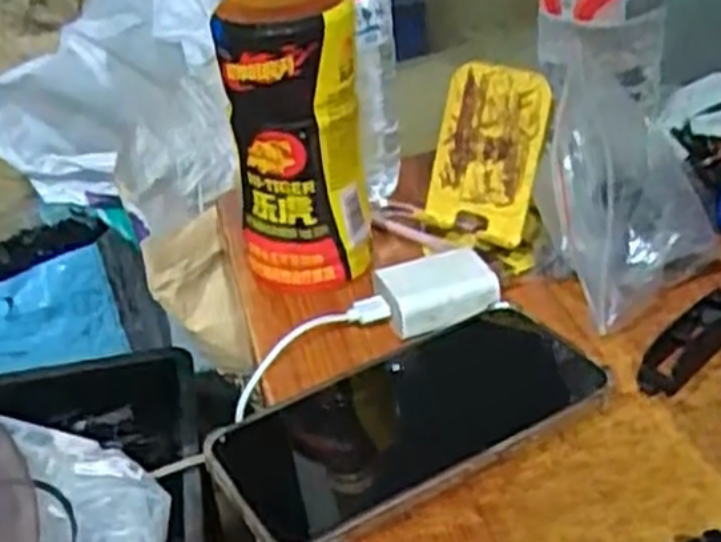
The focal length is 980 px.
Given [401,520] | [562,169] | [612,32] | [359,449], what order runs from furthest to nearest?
[359,449] > [612,32] > [562,169] > [401,520]

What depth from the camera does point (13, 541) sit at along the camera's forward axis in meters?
0.81

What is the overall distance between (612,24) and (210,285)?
1.040 ft

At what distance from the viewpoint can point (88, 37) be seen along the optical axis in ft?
3.38

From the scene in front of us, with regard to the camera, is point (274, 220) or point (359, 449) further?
point (359, 449)

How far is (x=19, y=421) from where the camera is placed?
3.112ft

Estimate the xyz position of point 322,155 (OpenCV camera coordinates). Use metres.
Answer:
(-0.019, -0.057, 0.479)

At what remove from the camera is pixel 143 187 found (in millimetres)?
800

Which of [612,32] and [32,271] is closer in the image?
[612,32]

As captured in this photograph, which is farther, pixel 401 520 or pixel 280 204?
pixel 280 204

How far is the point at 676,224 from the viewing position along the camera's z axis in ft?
1.53

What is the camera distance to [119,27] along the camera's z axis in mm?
1000

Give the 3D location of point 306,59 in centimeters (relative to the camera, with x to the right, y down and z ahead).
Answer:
(-2.5, -9.8, 45.0)

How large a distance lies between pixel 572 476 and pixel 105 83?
799mm

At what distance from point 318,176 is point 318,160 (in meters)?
0.01

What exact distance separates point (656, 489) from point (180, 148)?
0.55 m

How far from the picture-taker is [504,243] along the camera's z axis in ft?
1.72

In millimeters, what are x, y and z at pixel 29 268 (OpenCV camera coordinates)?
(-324, -2, 943)

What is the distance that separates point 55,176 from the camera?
0.97 metres

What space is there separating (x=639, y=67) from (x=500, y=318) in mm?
162

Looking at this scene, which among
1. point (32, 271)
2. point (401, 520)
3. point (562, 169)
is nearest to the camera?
point (401, 520)

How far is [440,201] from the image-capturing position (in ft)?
1.78

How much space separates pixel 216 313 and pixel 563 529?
0.36 metres
